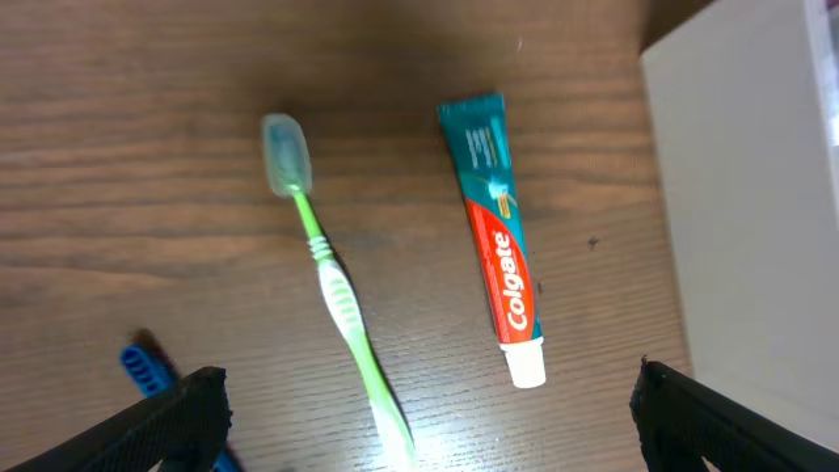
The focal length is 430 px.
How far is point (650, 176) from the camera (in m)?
0.234
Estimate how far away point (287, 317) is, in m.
0.209
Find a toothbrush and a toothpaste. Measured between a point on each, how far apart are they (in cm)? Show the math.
Toothbrush: pixel (283, 142), depth ≈ 18.7 cm
Toothpaste: pixel (469, 117), depth ≈ 21.2 cm
Gap across the image ≈ 8.7 cm
Depth gap = 21.2 − 18.7 = 2.5 cm
Straight-line distance = √(gap across the image² + depth gap²) = √(8.7² + 2.5²) = 9.1 cm
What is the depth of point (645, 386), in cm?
8.6
